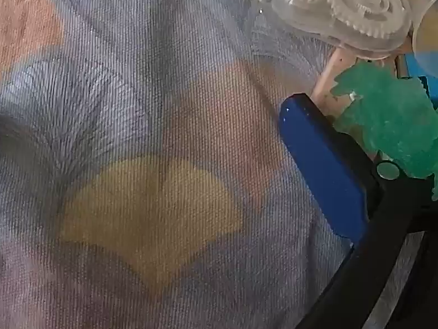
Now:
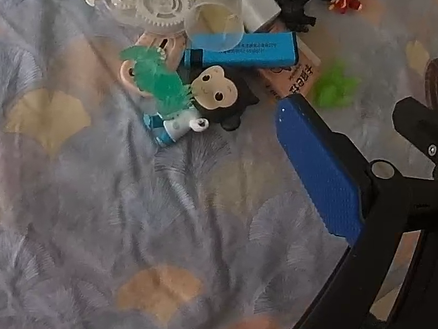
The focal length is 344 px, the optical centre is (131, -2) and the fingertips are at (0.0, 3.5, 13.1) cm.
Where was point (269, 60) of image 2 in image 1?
out of view
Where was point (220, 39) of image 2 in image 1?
out of view
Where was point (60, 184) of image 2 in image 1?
out of view
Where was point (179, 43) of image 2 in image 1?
[388, 67]
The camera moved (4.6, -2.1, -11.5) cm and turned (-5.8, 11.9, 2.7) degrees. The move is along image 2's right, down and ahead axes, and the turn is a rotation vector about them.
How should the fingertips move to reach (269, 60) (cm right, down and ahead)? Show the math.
In image 1: out of view, so can't triangulate
Estimated depth ≈ 21.7 cm
Right of the camera ≈ 9.3 cm
Down from the camera ≈ 4.2 cm
Offset = (right, down, depth) - fingertips = (9.3, 4.2, 21.7) - (0.0, 3.5, 13.1) = (9.3, 0.7, 8.6) cm
Between the fingers? no
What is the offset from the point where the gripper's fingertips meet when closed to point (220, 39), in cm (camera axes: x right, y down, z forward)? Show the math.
In image 1: out of view, so can't triangulate
Estimated depth ≈ 23.3 cm
Right of the camera = (x - centre x) × depth / focal length = (220 - 131) × 23.3 / 344 = 6.0 cm
Down from the camera = (y - centre y) × depth / focal length = (39 - (-2)) × 23.3 / 344 = 2.8 cm
Offset = (right, down, depth) - fingertips = (6.0, 2.8, 23.3) - (0.0, 3.5, 13.1) = (6.0, -0.7, 10.2) cm
Between the fingers? no
